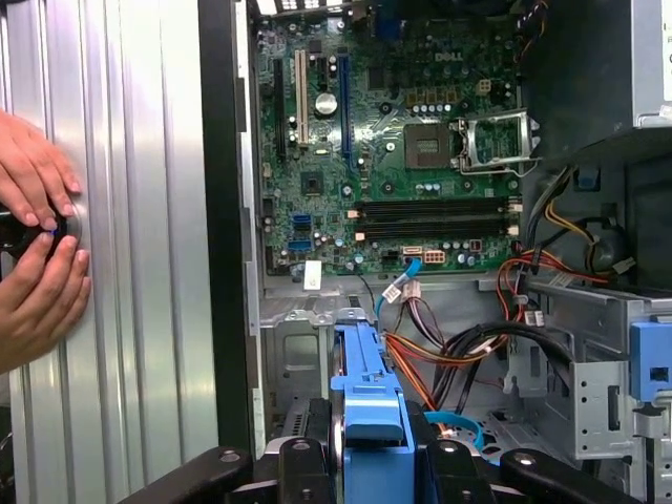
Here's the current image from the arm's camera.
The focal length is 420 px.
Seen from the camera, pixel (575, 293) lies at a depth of 29.7 centimetres.
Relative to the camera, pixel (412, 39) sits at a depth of 39.1 centimetres.
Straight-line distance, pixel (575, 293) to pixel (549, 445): 15.0 centimetres.
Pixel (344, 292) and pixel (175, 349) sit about 18.2 centimetres from each other.
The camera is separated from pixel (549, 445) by 35.6 centimetres.
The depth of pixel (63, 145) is 41.3 centimetres.
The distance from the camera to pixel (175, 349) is 42.1 centimetres.
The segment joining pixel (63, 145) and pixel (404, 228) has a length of 35.0 centimetres.
